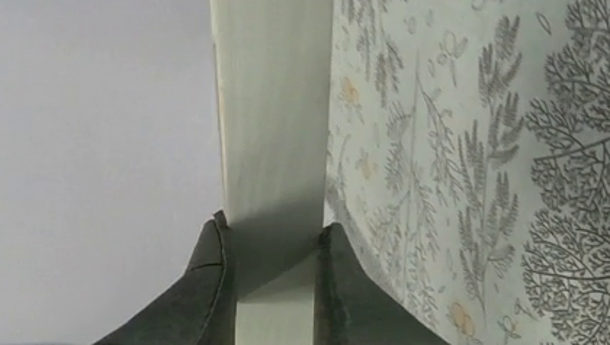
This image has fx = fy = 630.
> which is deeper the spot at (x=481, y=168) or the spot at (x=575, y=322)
The spot at (x=481, y=168).
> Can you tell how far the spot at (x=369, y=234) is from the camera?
334 millimetres.
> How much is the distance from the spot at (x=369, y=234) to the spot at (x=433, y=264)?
73 millimetres.
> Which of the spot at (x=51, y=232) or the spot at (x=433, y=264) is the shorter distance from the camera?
The spot at (x=433, y=264).
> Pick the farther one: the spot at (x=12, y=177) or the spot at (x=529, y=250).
The spot at (x=12, y=177).
